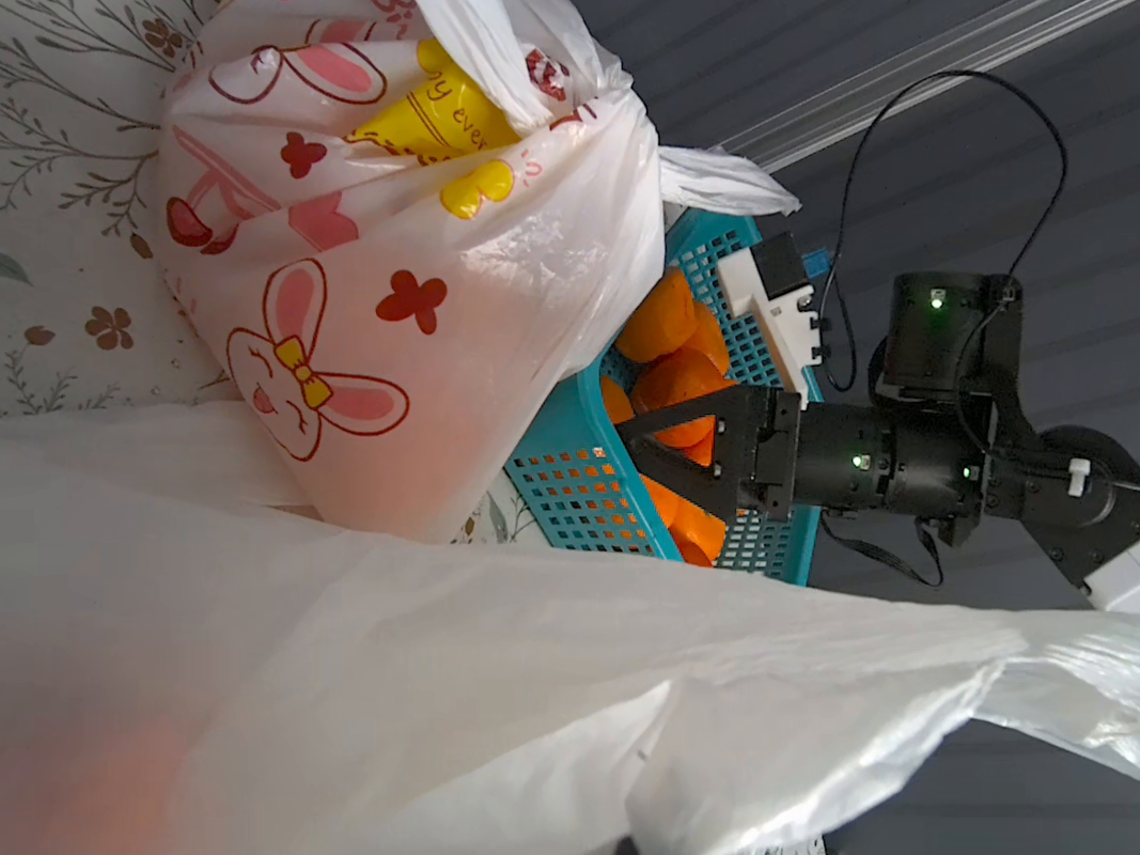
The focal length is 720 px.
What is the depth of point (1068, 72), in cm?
66.5
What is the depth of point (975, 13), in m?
0.669
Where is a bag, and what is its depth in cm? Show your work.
Location: (418, 183)
Edge pixels: (226, 4), (571, 371)
Size in pixels = sqrt((571 - 226)**2 + (371 - 4)**2) = 504 px
True size ~ 20.0 cm
Depth = focal length * true size / size in pixels = 720 * 20.0 / 504 = 28.6 cm
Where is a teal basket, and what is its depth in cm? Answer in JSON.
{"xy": [575, 477], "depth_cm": 39.1}
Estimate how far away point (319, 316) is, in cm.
27.0
